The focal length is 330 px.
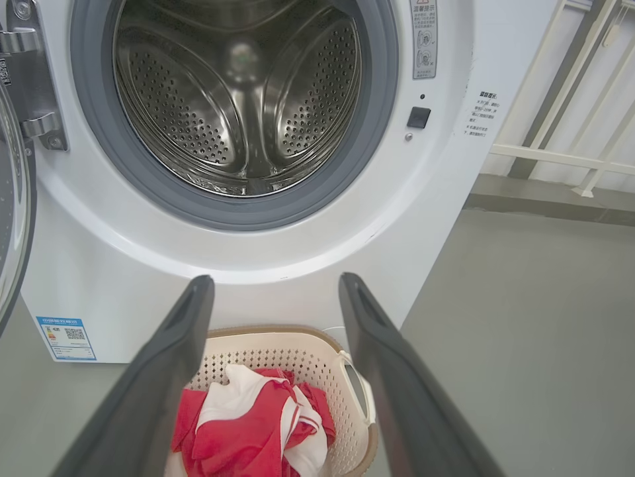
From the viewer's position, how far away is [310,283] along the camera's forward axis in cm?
47.2

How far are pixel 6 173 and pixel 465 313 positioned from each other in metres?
0.867

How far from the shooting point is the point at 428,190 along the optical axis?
41.6 cm

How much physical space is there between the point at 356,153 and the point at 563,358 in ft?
2.304

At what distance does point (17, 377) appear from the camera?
1.543 feet

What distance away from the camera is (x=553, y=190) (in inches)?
57.07

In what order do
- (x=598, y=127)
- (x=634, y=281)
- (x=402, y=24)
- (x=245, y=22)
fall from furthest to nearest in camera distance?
(x=598, y=127), (x=634, y=281), (x=245, y=22), (x=402, y=24)

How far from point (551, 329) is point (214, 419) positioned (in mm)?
795

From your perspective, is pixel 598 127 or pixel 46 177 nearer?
pixel 46 177

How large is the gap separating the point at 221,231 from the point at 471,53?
341mm

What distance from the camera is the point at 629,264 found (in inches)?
45.06

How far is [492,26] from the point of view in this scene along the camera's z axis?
1.050ft

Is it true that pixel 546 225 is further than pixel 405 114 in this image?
Yes

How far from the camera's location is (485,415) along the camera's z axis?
60.2 cm

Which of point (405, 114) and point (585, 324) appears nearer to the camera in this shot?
point (405, 114)

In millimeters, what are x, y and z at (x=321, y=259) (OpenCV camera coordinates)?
(5, 30, 462)

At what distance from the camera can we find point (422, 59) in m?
0.342

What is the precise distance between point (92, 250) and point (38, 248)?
69 millimetres

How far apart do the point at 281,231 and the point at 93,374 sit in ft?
1.362

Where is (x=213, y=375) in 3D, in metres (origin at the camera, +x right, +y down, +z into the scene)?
(-0.165, 0.219, 0.503)

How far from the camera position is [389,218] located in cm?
43.4

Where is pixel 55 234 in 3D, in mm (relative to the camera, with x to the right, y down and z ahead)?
(-320, -4, 357)

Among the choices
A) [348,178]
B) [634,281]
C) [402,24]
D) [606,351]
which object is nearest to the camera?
[402,24]
